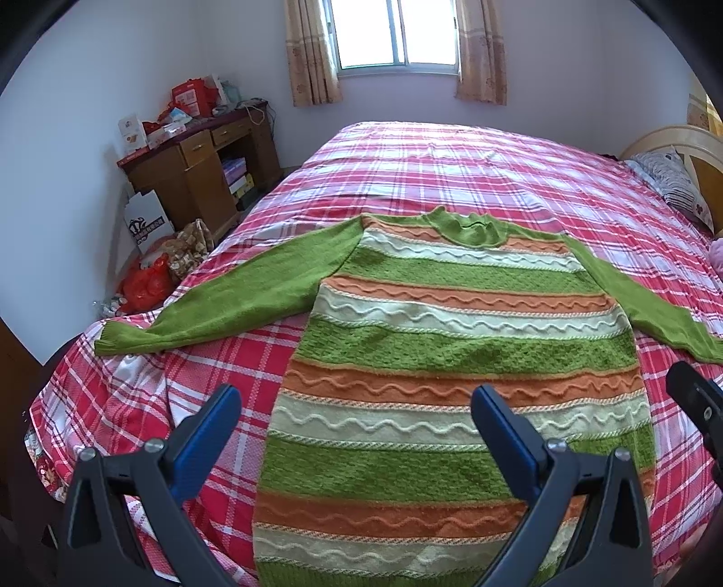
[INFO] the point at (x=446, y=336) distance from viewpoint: 265 millimeters
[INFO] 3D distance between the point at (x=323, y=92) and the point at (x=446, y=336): 2085 millimeters
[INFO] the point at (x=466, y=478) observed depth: 174 millimeters
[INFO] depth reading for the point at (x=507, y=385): 220 millimeters
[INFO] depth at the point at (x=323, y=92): 1568 millimeters
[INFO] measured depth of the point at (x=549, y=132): 1401 millimeters
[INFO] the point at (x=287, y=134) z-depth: 1921 millimeters
